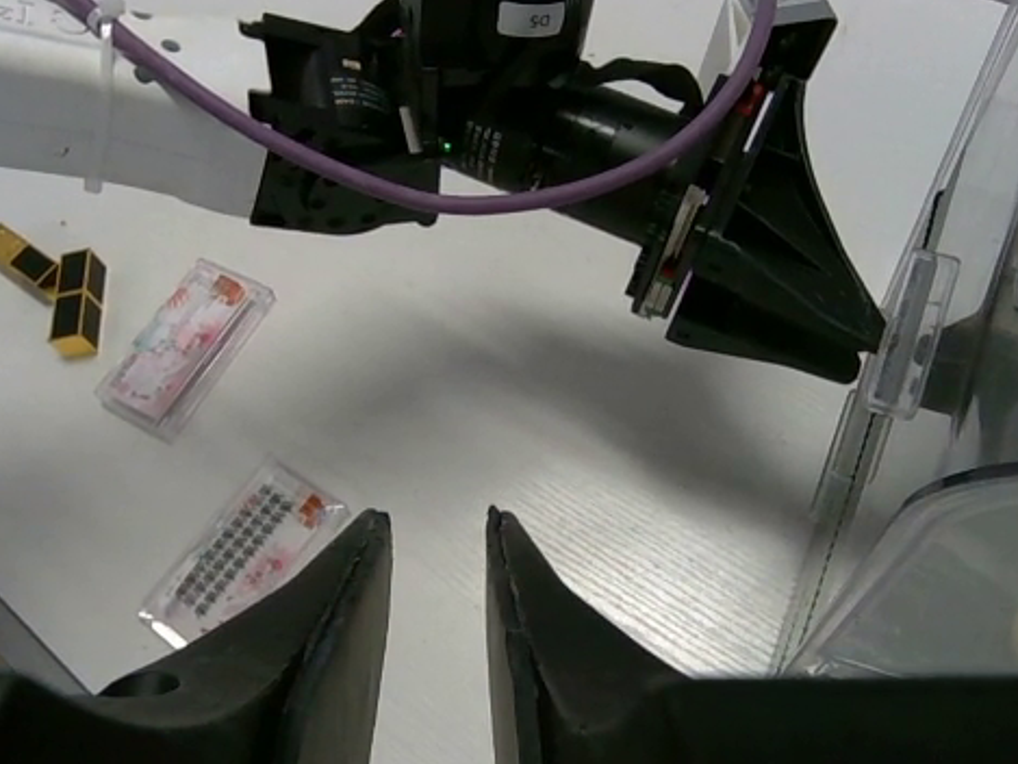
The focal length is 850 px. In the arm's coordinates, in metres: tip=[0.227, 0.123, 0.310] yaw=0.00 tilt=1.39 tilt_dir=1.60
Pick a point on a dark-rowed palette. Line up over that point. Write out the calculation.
Dark-rowed palette: pixel (239, 552)
Spot straight below the gripper: (567, 761)
Gap right in the image ≈ -0.183 m
Gap up in the image ≈ 0.115 m
Image right, in the arm's axes = (cos(yaw), sin(yaw)) = (cos(0.00), sin(0.00)) = (1.000, 0.000)
Image up, in the arm's axes = (-sin(yaw), cos(yaw)) = (0.000, 1.000)
Move = gap right * image right + gap up * image up = -0.183 * (1.000, 0.000) + 0.115 * (0.000, 1.000) = (-0.183, 0.115) m
Target = tip + move = (0.227, 0.123) + (-0.183, 0.115) = (0.044, 0.238) m
Length of the move = sqrt((-0.183)^2 + 0.115^2) = 0.216 m
Lined up to begin with (within 0.02 m)? 0.216 >= 0.02, so no
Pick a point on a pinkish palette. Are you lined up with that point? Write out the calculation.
Pinkish palette: pixel (185, 339)
Spot straight below the gripper: (567, 761)
Gap right in the image ≈ -0.234 m
Gap up in the image ≈ 0.257 m
Image right, in the arm's axes = (cos(yaw), sin(yaw)) = (cos(0.00), sin(0.00)) = (1.000, 0.000)
Image up, in the arm's axes = (-sin(yaw), cos(yaw)) = (0.000, 1.000)
Move = gap right * image right + gap up * image up = -0.234 * (1.000, 0.000) + 0.257 * (0.000, 1.000) = (-0.234, 0.257) m
Target = tip + move = (0.227, 0.123) + (-0.234, 0.257) = (-0.007, 0.380) m
Length of the move = sqrt((-0.234)^2 + 0.257^2) = 0.348 m
Lined up (within 0.02 m)? 0.348 >= 0.02, so no
